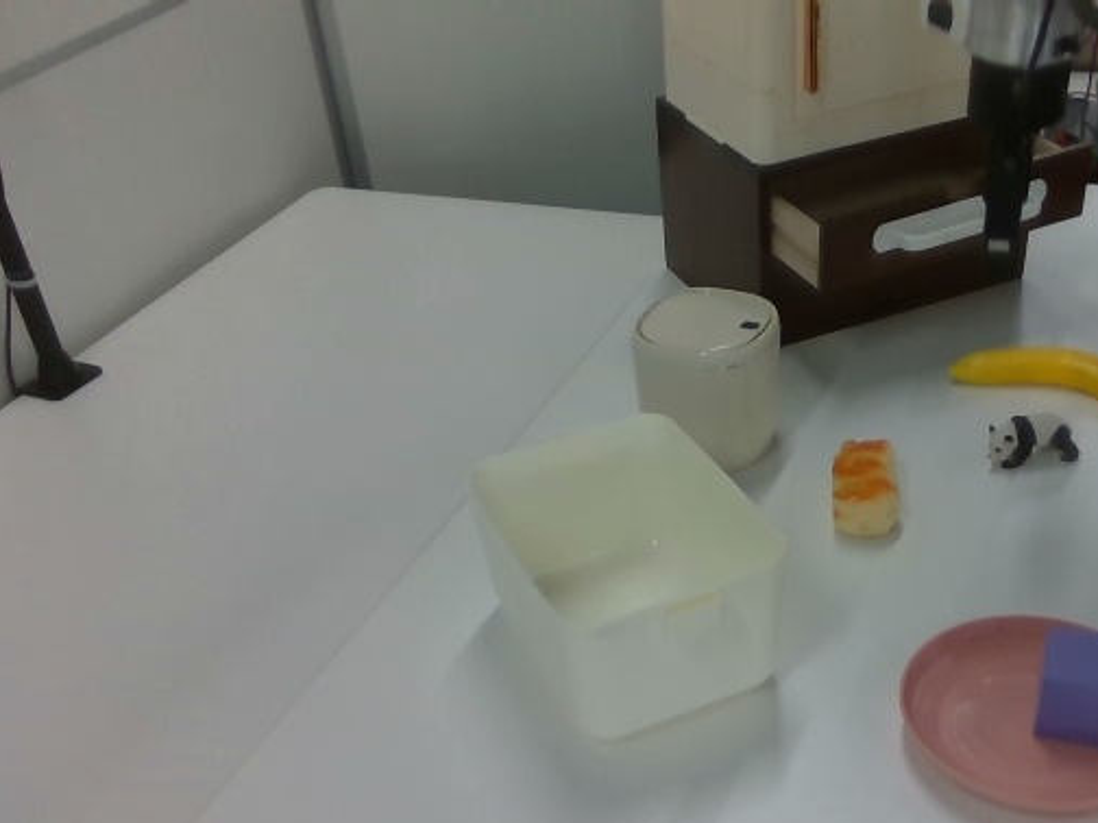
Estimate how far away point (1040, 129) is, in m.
1.013
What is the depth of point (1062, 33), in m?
0.961
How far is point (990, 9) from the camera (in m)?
0.962
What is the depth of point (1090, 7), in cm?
85.2
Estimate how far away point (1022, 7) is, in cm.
94.7
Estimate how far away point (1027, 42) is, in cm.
96.2
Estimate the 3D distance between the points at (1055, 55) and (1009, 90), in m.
0.040
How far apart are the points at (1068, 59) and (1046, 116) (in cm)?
4.6
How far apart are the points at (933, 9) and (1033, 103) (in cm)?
11.2
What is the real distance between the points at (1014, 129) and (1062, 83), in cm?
4.6
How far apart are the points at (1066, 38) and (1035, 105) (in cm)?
5.3
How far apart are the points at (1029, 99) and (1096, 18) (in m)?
0.138
